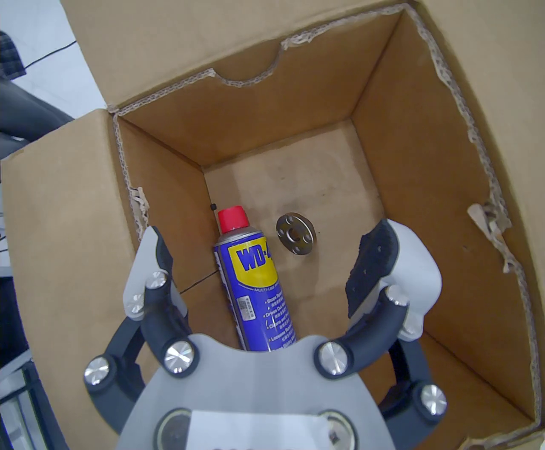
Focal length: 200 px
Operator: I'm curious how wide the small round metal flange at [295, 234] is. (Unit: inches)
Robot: Roughly 2.1 inches.
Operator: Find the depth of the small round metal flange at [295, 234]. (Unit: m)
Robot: Roughly 0.249 meters.
